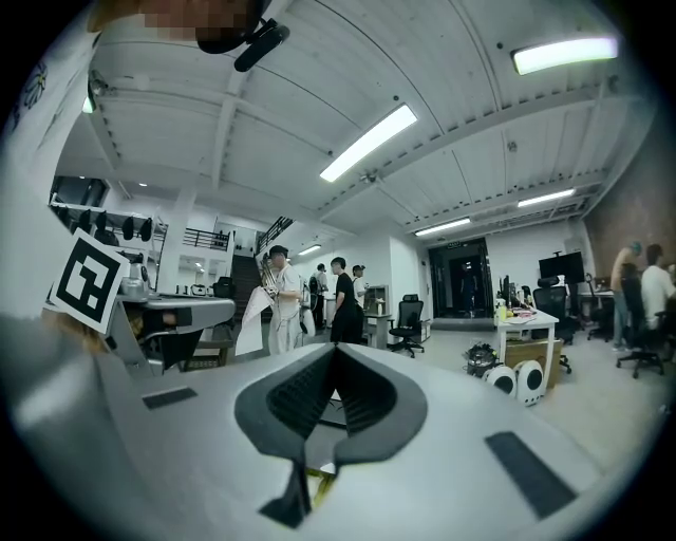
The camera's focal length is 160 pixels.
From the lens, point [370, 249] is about 3.58m away.
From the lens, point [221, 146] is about 1.30m away.
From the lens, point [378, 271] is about 3.33m away.
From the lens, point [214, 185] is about 1.91m away.
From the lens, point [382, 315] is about 2.89m away.
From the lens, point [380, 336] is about 2.77m away.
